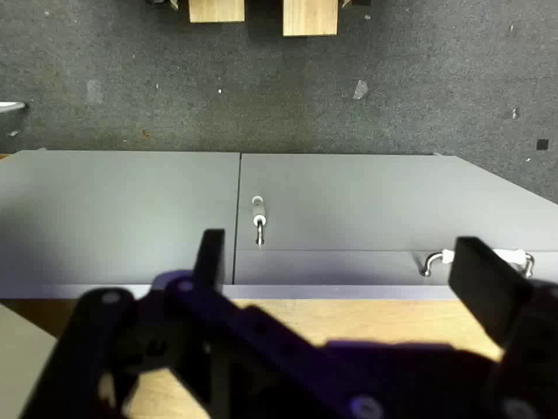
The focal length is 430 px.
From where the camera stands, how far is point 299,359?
0.09m

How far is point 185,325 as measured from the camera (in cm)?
10.6

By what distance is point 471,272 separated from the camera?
152mm

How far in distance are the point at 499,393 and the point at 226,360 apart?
0.05m

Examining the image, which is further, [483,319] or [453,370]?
[483,319]

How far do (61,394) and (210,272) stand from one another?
0.06 meters

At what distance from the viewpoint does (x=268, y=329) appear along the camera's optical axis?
3.75 inches

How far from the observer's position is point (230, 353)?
0.291 ft

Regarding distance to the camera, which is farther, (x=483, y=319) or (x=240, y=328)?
(x=483, y=319)

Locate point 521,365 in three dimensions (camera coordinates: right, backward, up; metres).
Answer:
(0.047, -0.087, -0.031)

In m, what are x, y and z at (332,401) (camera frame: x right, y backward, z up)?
(0.009, -0.073, -0.033)

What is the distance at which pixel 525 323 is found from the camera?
0.10 m

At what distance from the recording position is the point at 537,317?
106 mm

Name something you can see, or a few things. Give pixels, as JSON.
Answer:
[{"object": "grey base cabinet", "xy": [329, 198]}]

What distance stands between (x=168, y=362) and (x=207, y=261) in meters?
0.03

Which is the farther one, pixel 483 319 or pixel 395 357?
pixel 483 319

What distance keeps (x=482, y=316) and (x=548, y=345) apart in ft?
0.17

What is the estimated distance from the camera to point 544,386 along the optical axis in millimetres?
82
